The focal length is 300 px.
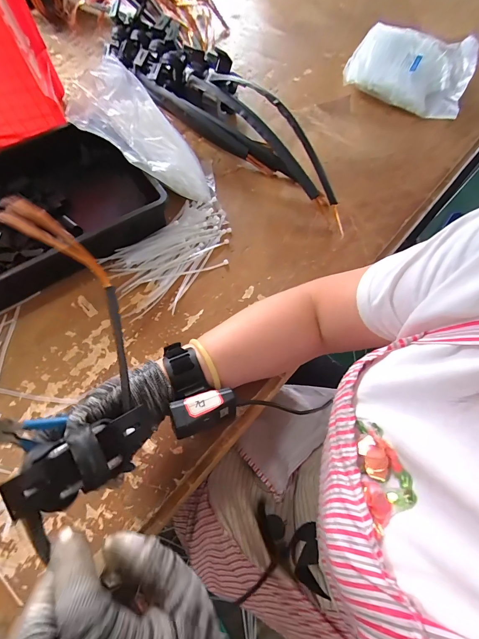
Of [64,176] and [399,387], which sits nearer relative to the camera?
[399,387]

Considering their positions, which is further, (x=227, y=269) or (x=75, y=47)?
(x=75, y=47)

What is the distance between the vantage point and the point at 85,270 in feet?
1.497

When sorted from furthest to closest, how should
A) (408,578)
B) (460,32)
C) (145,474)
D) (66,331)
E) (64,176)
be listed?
1. (460,32)
2. (64,176)
3. (66,331)
4. (145,474)
5. (408,578)

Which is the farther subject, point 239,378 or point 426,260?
point 239,378

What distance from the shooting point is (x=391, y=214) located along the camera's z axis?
0.505m

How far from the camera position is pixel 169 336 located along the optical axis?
0.416 metres

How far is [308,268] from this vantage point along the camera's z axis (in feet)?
1.505

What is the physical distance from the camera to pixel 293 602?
36.7cm

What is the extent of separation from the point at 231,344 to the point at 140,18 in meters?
0.705

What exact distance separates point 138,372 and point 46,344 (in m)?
0.191

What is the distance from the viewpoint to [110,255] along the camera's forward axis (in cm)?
45.6

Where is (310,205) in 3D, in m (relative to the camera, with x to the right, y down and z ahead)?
(0.119, -0.190, 0.509)

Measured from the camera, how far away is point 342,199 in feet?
1.687

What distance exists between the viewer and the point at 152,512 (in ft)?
1.071

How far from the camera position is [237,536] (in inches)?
16.52

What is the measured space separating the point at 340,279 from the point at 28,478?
33.8 centimetres

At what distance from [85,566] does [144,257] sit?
0.392 metres

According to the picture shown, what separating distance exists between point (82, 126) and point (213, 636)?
569mm

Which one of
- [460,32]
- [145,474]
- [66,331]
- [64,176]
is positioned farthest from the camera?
[460,32]

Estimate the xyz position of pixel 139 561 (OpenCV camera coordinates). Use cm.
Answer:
(-6.0, 14.4, 16.9)

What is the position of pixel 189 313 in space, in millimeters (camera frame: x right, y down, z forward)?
(-74, -8, 430)

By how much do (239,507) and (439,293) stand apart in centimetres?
38.8
